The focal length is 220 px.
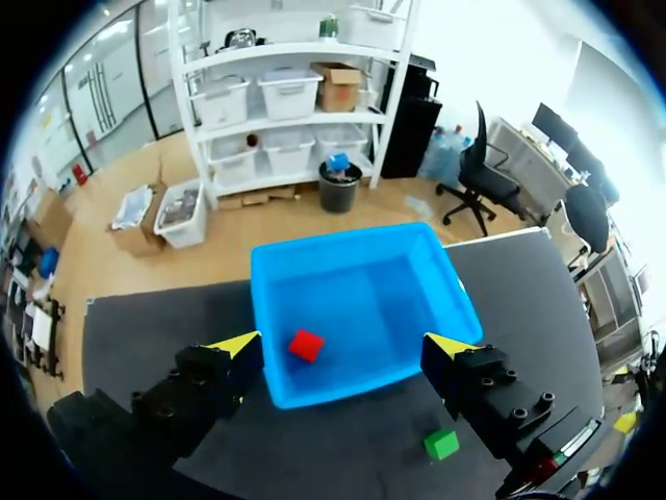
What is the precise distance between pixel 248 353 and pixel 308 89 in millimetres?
1103

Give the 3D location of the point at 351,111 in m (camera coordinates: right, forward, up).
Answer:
(0.048, 1.030, 0.790)

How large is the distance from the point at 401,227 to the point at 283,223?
1127mm

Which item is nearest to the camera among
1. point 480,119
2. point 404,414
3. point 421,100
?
point 404,414

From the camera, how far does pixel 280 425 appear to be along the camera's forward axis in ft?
0.616

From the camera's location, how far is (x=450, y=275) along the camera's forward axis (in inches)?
9.60

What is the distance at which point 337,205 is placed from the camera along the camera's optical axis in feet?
4.285

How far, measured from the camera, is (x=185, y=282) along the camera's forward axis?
1007 millimetres

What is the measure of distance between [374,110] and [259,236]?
3.354 feet

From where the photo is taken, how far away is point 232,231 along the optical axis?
1.231 meters

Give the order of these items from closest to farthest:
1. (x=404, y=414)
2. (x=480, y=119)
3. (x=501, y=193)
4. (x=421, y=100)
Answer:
(x=404, y=414) < (x=480, y=119) < (x=501, y=193) < (x=421, y=100)

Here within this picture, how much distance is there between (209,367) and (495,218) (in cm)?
209.7

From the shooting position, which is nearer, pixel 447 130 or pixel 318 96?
pixel 318 96

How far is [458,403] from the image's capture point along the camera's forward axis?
0.207ft

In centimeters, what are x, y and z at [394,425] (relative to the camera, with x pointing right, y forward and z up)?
(6.3, 19.9, -20.4)

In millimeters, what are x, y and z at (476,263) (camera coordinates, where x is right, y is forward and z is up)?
(244, 349, -15)

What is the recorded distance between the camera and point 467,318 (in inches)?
8.54

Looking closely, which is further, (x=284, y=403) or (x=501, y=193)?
(x=501, y=193)

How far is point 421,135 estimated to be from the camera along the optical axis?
52.36 inches

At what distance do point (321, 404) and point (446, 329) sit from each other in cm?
18.4

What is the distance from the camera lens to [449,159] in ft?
5.038

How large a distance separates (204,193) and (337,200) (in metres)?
0.874

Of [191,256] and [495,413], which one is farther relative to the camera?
[191,256]
